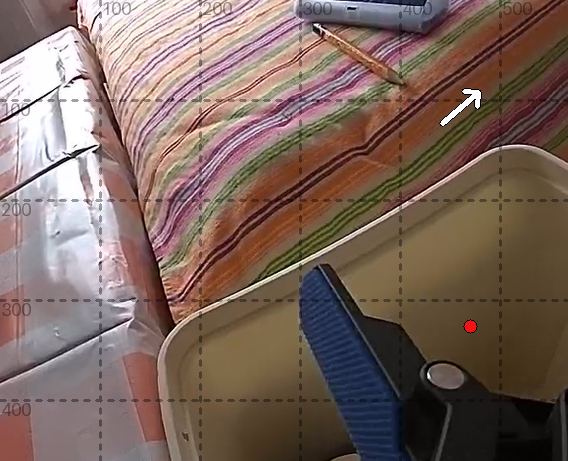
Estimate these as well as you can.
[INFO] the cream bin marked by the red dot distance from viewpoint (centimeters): 30.1
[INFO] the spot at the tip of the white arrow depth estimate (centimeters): 34.1
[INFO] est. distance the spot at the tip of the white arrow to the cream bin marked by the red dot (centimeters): 15.6
